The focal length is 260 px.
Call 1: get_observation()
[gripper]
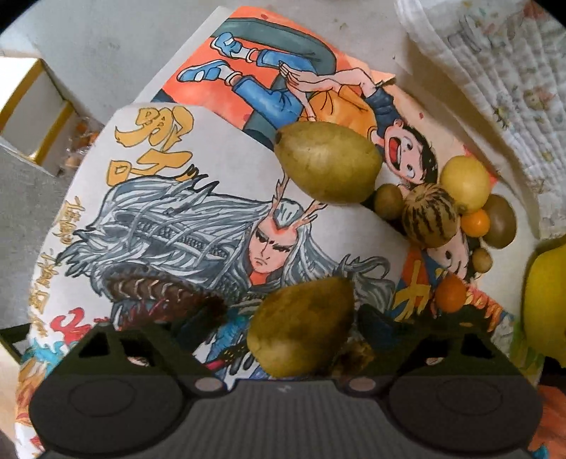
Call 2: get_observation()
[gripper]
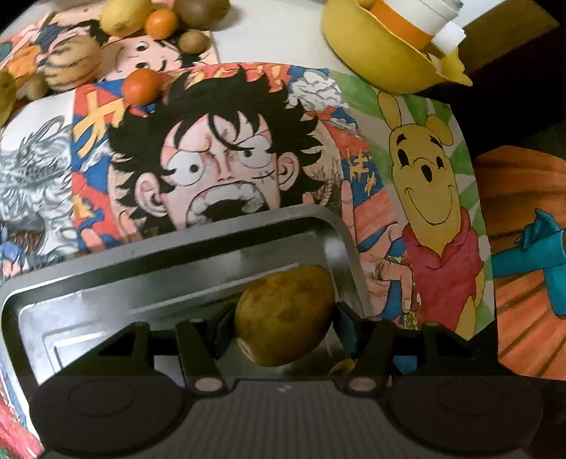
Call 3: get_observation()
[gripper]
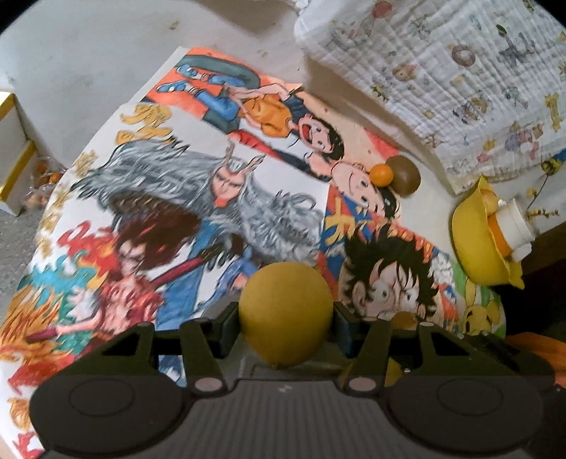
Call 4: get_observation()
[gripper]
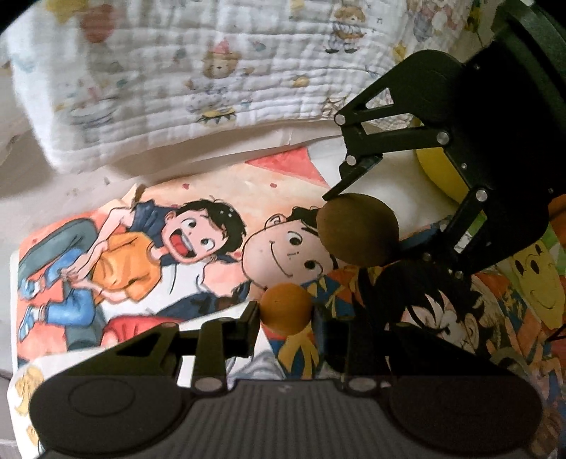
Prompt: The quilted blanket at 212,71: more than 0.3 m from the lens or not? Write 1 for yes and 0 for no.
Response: 0

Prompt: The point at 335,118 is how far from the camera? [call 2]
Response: 0.239 m

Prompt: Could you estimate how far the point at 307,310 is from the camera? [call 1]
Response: 0.128 m

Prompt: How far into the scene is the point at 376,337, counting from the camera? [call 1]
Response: 0.118 m

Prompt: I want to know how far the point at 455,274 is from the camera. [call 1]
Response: 0.233 m

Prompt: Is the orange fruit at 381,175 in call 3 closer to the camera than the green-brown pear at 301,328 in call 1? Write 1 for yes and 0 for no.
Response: 0

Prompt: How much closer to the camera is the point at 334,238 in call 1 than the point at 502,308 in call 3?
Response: 0.243 m

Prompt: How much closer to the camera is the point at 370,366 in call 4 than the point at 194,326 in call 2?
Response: 0.030 m

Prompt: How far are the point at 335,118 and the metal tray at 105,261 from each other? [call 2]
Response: 0.237 m

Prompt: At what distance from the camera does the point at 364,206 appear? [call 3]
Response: 0.334 m

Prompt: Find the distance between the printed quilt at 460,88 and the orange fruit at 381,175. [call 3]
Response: 0.183 m

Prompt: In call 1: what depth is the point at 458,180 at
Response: 0.204 m

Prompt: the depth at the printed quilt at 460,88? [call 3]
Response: 0.254 m

